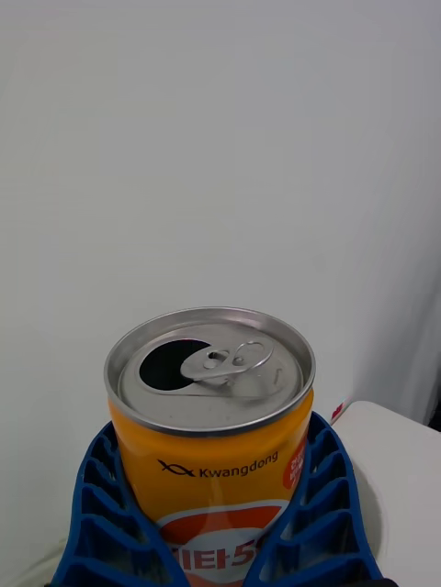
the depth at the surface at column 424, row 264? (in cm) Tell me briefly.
It's 83.6 cm away.

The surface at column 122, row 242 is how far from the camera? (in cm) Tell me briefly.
Depth: 27.9 cm.

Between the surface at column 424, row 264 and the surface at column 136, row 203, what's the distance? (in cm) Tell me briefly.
Approximately 77.9 cm.

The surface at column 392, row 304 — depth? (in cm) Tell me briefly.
Approximately 73.8 cm.

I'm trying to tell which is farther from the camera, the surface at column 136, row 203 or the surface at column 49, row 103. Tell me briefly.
The surface at column 136, row 203, it's more distant.

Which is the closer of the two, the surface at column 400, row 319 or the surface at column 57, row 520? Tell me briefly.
The surface at column 57, row 520 is nearer the lens.

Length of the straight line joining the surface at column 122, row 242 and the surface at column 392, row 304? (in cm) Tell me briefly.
Approximately 63.2 cm.

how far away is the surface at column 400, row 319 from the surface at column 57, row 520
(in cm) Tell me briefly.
approx 74.8 cm

